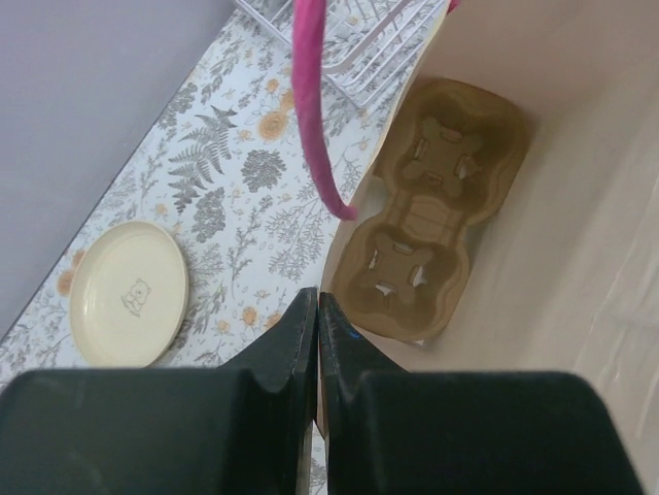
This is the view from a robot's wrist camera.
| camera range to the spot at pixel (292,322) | 0.11 metres |
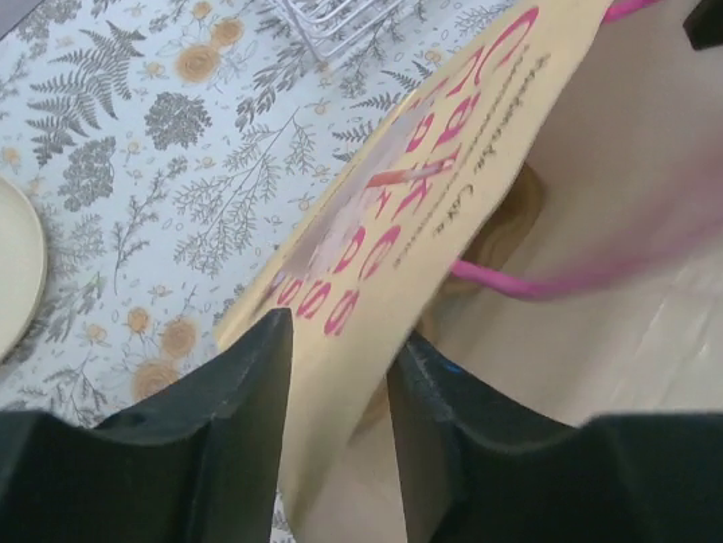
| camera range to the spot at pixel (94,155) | 0.46 metres |
